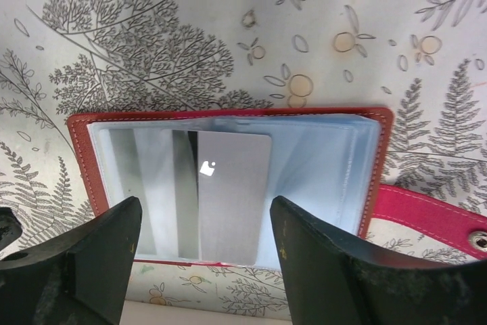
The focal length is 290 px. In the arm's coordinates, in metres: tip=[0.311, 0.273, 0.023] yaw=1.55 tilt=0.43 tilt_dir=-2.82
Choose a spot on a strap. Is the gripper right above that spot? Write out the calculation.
Strap: pixel (408, 208)
Going straight down, the gripper lands at: (208, 190)
Gap right in the image ≈ 0.102 m
Gap up in the image ≈ -0.002 m
Image right, in the arm's axes = (cos(yaw), sin(yaw)) = (cos(1.55), sin(1.55)) = (0.021, 1.000)
Image up, in the arm's axes = (-sin(yaw), cos(yaw)) = (-1.000, 0.021)
Move = gap right × image right + gap up × image up = 0.102 × (0.021, 1.000) + (-0.002) × (-1.000, 0.021) = (0.004, 0.102) m
Goal = tip + move = (0.311, 0.273) + (0.004, 0.102) = (0.315, 0.375) m
Distance to move = √(0.004² + 0.102²) = 0.102 m
Lined up (within 0.02 m)? 0.102 ≥ 0.02, so no
